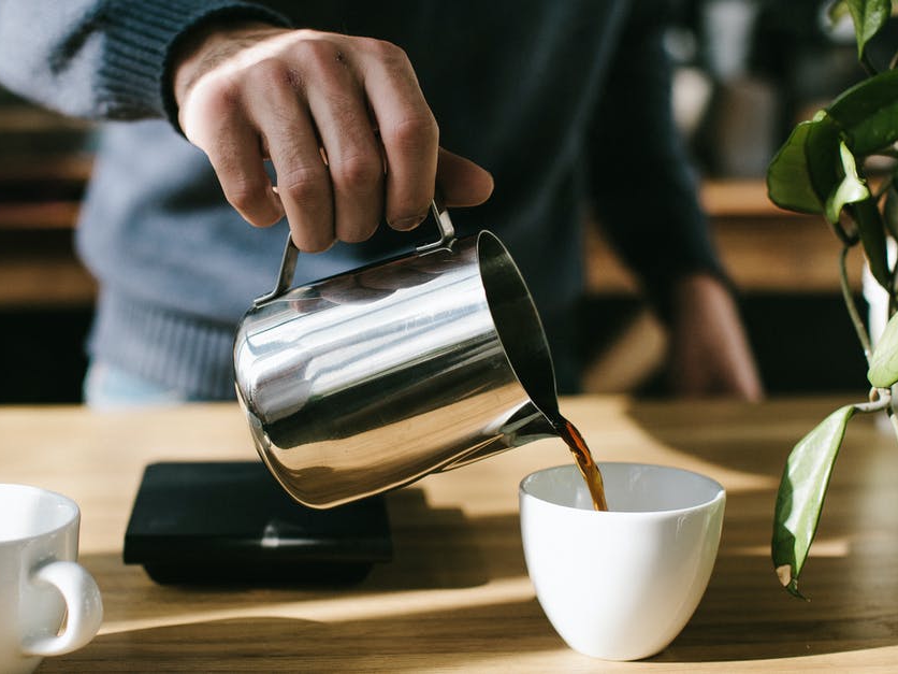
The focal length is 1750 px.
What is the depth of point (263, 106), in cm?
70.3
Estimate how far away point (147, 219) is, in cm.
113.2
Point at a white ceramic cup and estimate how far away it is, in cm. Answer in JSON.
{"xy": [620, 554], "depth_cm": 67.4}
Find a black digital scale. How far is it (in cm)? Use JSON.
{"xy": [248, 528], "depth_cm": 76.0}
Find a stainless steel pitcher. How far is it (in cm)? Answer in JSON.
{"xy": [393, 370], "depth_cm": 69.1}
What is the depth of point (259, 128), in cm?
71.0
